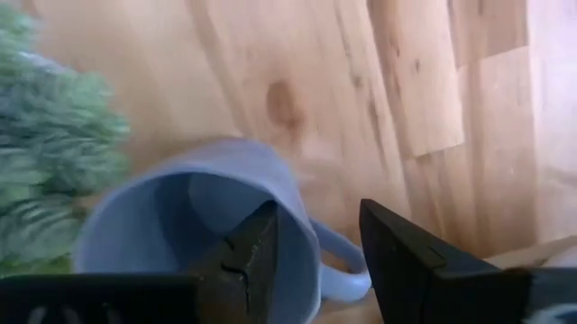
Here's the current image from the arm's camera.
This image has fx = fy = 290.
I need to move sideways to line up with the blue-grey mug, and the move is 8.0 cm to the left.
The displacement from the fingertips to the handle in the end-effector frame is 1.1 cm to the right, 3.5 cm down and 0.1 cm back.
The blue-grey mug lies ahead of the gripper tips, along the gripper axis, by 3.5 cm.
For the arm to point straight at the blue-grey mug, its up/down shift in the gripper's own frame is 2.6 cm down.
